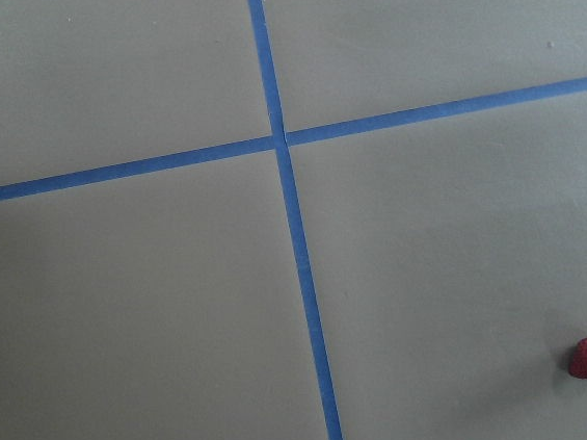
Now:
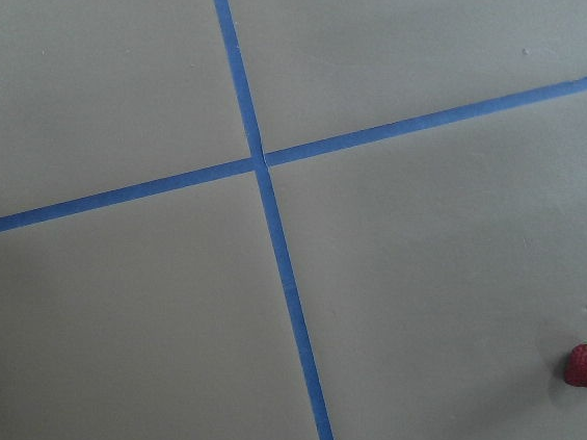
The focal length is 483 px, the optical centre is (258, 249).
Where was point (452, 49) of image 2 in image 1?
[478, 38]
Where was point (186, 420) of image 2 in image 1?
[195, 393]
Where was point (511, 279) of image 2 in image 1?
[523, 270]
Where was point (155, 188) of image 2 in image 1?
[175, 162]
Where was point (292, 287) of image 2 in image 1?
[306, 267]
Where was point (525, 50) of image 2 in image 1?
[550, 43]
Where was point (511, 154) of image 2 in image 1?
[530, 146]
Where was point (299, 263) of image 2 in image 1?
[314, 244]
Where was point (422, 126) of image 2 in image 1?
[443, 113]
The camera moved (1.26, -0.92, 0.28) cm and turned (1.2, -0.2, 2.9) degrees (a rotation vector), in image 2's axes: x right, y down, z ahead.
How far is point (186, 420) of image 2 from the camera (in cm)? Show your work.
Match in image 1: (195, 393)
Lens distortion: small
Corrected for the turn = (195, 393) rotated by (-1.2, 0.2, -2.9) degrees = (204, 407)
Parallax in x = 204 - 186 = 18 px
Pixels from centre = 204 - 258 = -54 px
Depth = (focal length · move right - pixels from centre · move ahead) / parallax = (483 · 1.26 - (-54) · 0.28) / 18 = (608.58 - (-15.12)) / 18 = 623.7 / 18 = 34.7 cm
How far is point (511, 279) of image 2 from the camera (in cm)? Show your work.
Match in image 1: (523, 270)
Lens distortion: small
Corrected for the turn = (523, 270) rotated by (-1.2, 0.2, -2.9) degrees = (526, 267)
Parallax in x = 526 - 511 = 15 px
Pixels from centre = 526 - 258 = 268 px
Depth = (focal length · move right - pixels from centre · move ahead) / parallax = (483 · 1.26 - 268 · 0.28) / 15 = (608.58 - 75.04) / 15 = 533.54 / 15 = 35.6 cm
